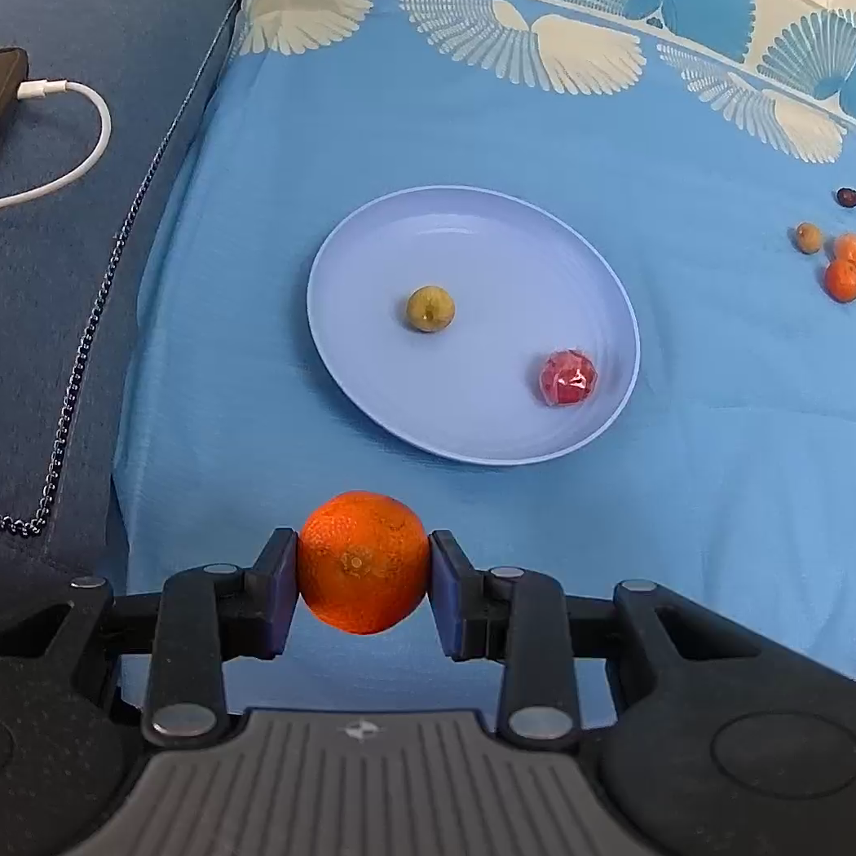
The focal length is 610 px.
Q1. With focus locked on the small yellow fruit at (430, 306), does the bare orange mandarin at (363, 553) sit behind the focus or in front of the focus?
a: behind the focus b: in front of the focus
A1. b: in front of the focus

Q2. If this photo were converted to a disparity image with closer points shown lighter, which would be lighter, the small yellow fruit at (430, 306) or the bare orange mandarin at (363, 553)?
a: the bare orange mandarin b: the small yellow fruit
A2. a: the bare orange mandarin

